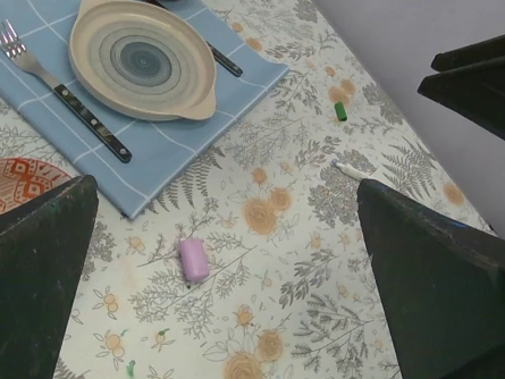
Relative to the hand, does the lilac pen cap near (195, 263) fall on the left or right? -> Left.
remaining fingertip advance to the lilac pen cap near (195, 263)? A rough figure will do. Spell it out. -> Ten centimetres.
